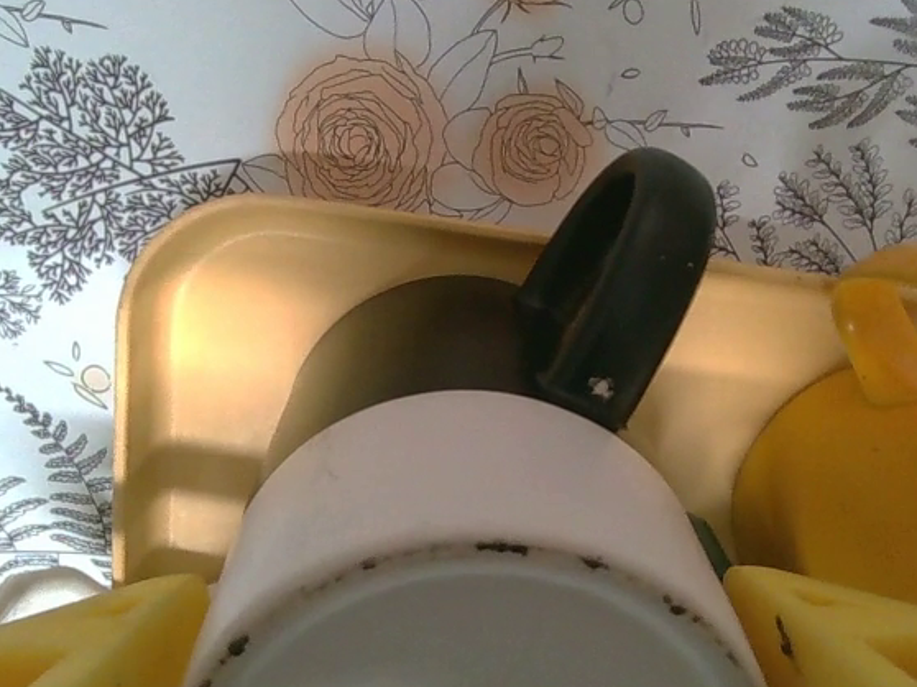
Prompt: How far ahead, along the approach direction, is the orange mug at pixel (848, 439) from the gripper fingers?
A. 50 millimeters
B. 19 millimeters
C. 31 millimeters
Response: A.

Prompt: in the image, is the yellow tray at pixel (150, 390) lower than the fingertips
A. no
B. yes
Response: A.

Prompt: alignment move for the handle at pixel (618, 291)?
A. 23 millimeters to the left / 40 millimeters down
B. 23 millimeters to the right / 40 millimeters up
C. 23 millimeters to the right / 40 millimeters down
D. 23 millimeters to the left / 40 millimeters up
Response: B.

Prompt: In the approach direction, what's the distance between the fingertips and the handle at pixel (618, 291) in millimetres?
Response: 21 millimeters.

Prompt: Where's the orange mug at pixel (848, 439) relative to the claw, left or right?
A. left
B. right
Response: B.

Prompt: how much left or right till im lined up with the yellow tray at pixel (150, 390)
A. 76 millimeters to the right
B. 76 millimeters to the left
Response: B.

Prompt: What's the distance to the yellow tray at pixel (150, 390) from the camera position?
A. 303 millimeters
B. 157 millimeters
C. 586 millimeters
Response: B.

